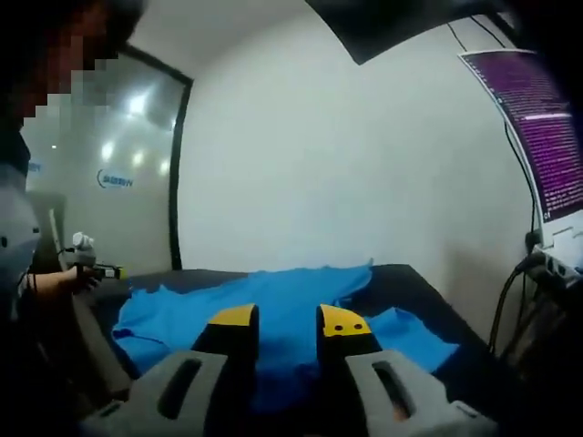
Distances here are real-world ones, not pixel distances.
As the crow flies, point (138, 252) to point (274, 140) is 0.926 metres.
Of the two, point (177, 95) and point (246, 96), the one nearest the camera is point (246, 96).
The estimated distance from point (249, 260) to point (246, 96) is 0.660 metres.
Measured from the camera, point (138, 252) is 0.805 metres away.
